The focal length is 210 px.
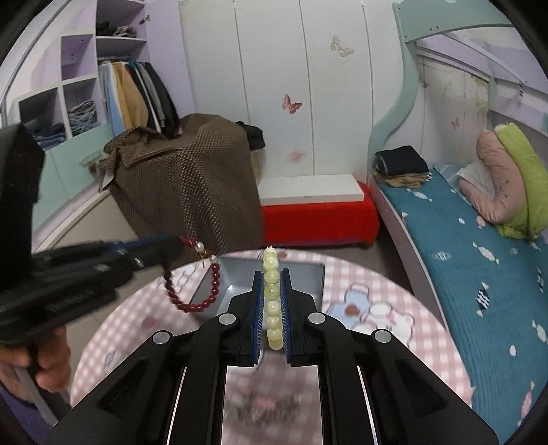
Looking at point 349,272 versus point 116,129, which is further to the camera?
point 116,129

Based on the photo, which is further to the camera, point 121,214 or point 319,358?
point 121,214

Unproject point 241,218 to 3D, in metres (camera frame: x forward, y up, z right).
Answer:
(0.974, 0.046, -0.132)

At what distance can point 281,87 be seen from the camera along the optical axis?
1101mm

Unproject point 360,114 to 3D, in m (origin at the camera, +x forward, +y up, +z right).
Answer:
(1.125, 0.728, 0.581)

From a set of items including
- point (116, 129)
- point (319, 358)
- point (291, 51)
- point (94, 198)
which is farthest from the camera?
point (291, 51)

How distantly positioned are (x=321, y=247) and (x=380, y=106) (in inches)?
40.51

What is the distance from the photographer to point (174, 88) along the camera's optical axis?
3.493ft

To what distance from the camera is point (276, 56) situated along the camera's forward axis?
3.212 ft

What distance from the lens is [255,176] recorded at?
1401 millimetres

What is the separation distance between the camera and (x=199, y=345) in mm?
62

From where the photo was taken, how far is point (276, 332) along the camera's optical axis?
0.112 m

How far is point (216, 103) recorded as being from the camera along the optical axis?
119.4 cm

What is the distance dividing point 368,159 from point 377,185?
0.763 feet

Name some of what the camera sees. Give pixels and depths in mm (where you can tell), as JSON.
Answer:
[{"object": "counter", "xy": [376, 291], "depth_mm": 270}, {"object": "gray tray", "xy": [239, 277], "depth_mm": 297}, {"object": "pale yellow-green bead bracelet", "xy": [273, 301]}]

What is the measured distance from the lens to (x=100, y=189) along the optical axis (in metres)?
0.721

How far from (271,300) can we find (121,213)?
3.210 ft

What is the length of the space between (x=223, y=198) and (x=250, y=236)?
301 millimetres
